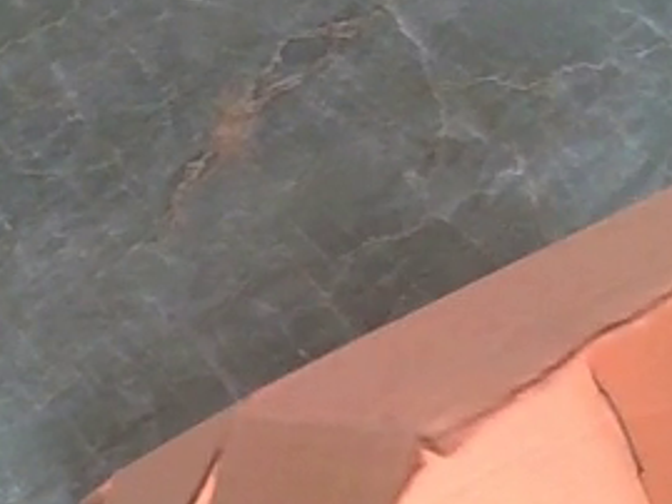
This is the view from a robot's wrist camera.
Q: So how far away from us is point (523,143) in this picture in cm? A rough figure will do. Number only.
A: 29
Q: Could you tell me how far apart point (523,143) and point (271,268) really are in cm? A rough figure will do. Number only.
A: 9
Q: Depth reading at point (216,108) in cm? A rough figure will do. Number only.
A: 26
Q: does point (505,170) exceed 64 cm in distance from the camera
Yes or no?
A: No
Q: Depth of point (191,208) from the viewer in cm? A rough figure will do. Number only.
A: 25
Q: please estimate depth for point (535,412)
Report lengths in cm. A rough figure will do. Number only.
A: 27
